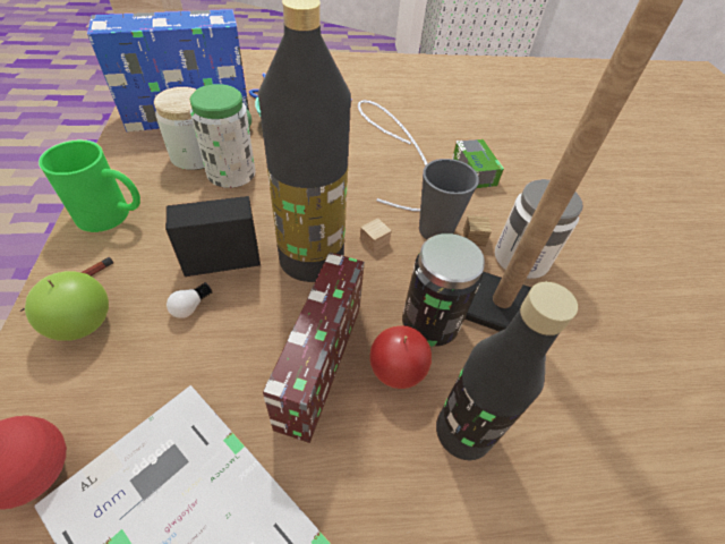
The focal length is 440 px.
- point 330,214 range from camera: 0.484 metres
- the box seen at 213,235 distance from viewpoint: 0.514 metres
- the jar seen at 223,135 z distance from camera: 0.594 metres
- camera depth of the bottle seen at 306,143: 0.404 metres
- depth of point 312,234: 0.496 metres
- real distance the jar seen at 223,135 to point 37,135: 2.071 metres
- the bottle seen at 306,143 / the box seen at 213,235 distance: 0.182 metres
